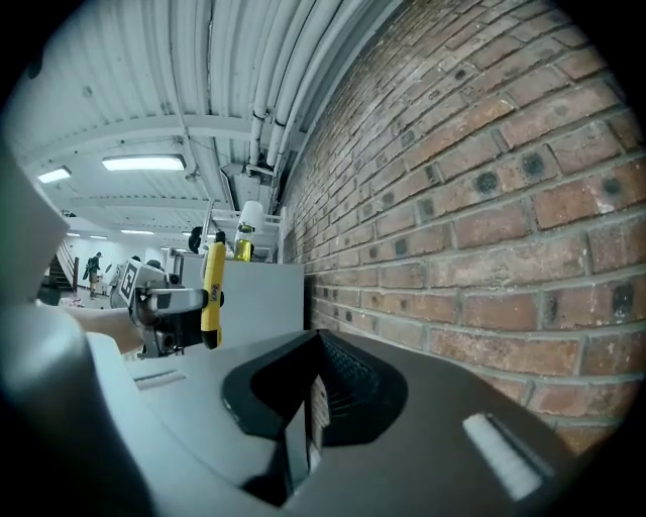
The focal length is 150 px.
The distance between the camera and pixel (418, 143) comes out to 248 mm.
The camera is separated from pixel (368, 331) by 366 mm.
The distance between the camera and pixel (214, 173) comes out to 1765 mm.
Pixel (357, 202) is at a depth of 444 mm.
Pixel (288, 169) and pixel (234, 200) differ in depth, and the closer of them is pixel (288, 169).
The distance of pixel (357, 202) from pixel (418, 143) is about 230 mm.
